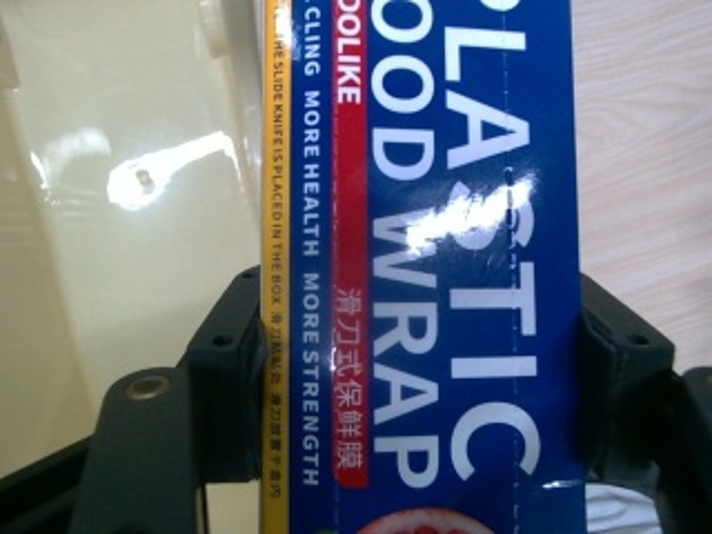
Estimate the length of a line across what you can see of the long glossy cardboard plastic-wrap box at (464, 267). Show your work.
True span: about 5.4 cm
Opposite edges: (263, 267), (577, 267)
Apparent span = 577 - 263 = 314 px
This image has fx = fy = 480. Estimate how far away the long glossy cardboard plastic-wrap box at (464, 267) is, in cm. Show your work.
Depth = focal length * true span / apparent span = 480 * 5.4 / 314 = 8.3 cm
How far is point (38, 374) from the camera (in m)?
0.281
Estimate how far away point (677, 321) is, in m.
0.413
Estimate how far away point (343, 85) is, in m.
0.083
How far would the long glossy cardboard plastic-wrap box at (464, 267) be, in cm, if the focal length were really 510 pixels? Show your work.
Depth = focal length * true span / apparent span = 510 * 5.4 / 314 = 8.8 cm
